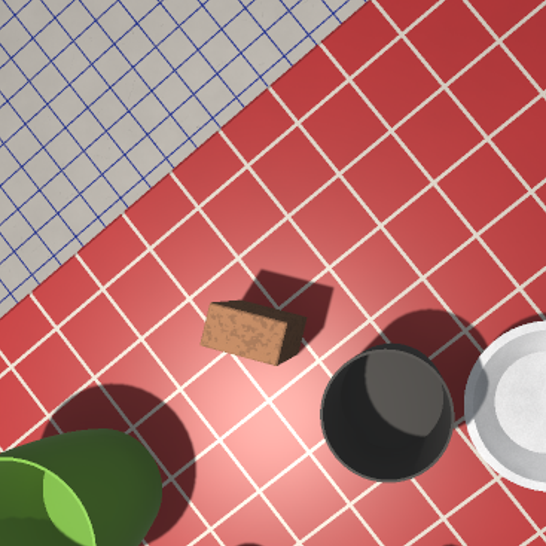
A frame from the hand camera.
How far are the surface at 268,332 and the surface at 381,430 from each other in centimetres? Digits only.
8.9

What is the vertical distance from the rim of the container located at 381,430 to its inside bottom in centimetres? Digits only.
5.4

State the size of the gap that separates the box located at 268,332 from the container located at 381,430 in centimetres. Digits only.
2.5

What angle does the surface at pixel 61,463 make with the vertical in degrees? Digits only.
0

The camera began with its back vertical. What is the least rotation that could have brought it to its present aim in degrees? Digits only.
78

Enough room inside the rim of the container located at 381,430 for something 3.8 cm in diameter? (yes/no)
Yes.

